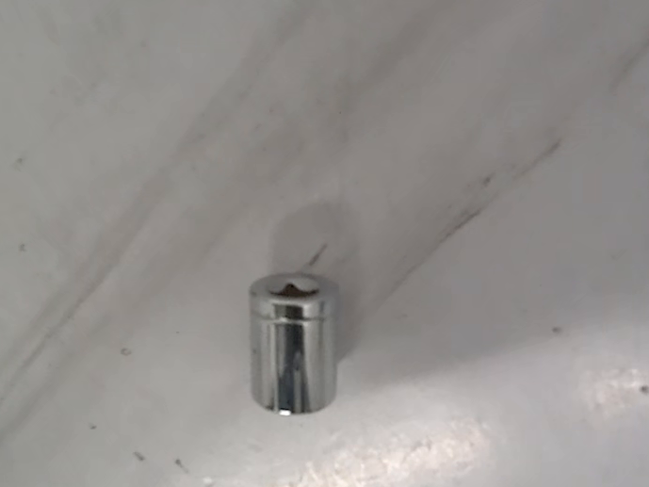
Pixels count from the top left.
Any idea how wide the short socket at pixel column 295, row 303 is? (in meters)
0.016 metres.

